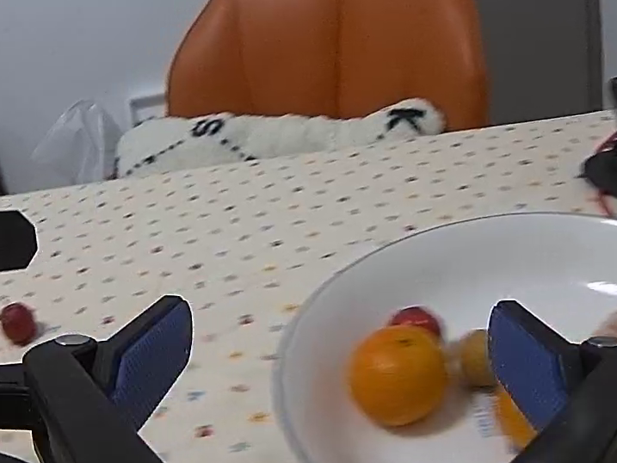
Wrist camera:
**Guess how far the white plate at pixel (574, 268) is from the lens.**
Approx. 30.6 cm.

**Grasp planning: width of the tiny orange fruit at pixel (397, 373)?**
Approx. 3.8 cm.

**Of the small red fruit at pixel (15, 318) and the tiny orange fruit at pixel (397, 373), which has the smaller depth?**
The tiny orange fruit.

